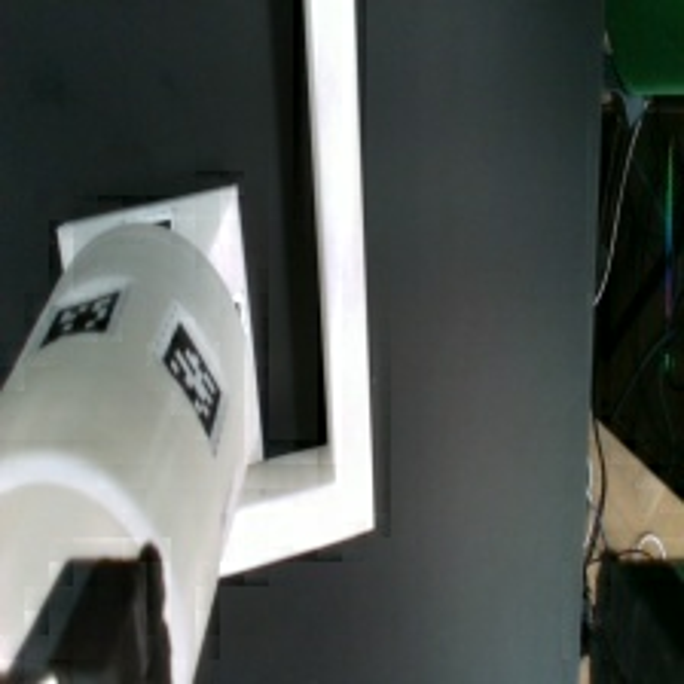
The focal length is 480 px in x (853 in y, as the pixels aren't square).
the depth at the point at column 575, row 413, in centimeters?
Around 31.1 cm.
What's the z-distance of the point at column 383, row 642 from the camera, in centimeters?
Roughly 31.0 cm.
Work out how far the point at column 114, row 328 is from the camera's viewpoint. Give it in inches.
Its depth is about 5.9 in.
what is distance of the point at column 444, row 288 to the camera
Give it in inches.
I'd estimate 11.2 in.
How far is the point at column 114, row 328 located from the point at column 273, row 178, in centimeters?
About 12.1 cm.
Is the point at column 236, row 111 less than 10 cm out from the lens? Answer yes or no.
No
